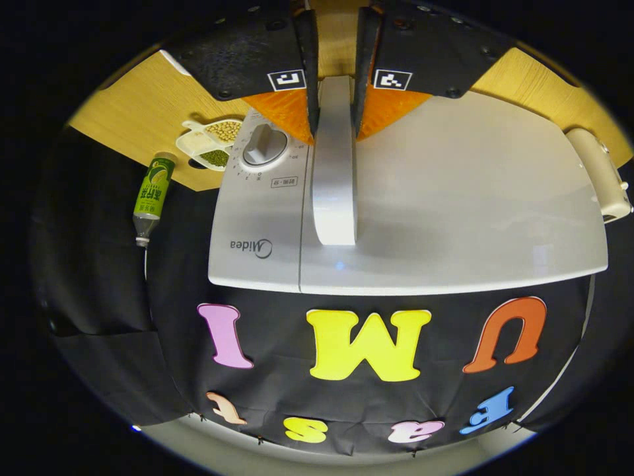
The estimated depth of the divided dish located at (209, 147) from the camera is 11.6 inches.
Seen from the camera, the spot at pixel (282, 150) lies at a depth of 5.2 inches.
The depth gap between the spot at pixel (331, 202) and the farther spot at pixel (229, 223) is 1.4 inches.
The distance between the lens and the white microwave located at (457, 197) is 4.1 inches.
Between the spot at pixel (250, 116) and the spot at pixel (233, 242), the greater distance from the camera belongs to the spot at pixel (250, 116).
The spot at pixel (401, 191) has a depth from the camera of 4.4 inches.
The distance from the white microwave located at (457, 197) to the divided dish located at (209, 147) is 14.2 inches.
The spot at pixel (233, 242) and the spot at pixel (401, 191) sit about 4.3 inches from each other.
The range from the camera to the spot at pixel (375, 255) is 4.3 inches.
